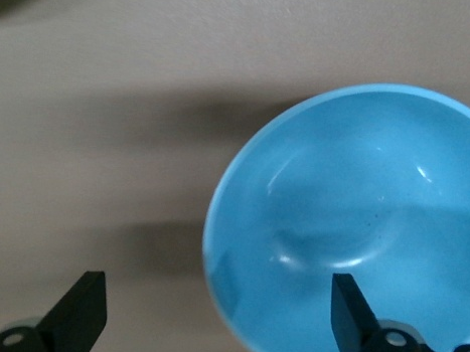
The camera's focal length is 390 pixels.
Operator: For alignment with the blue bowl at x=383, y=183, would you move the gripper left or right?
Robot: right
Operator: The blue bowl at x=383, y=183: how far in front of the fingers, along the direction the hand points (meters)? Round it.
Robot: 0.04
